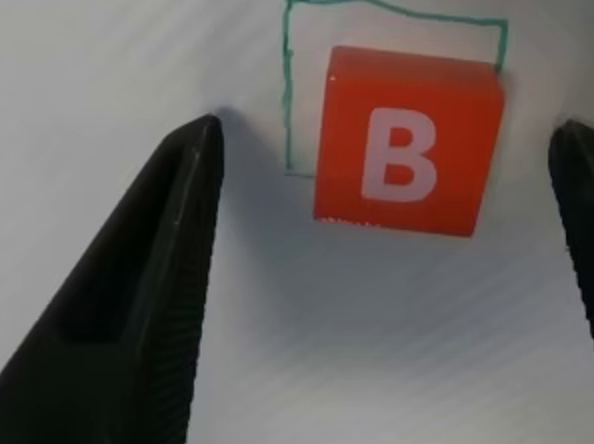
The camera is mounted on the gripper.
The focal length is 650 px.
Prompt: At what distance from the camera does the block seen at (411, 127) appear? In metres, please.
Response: 0.109m.

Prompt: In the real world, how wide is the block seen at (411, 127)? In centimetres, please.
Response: 2.9cm.

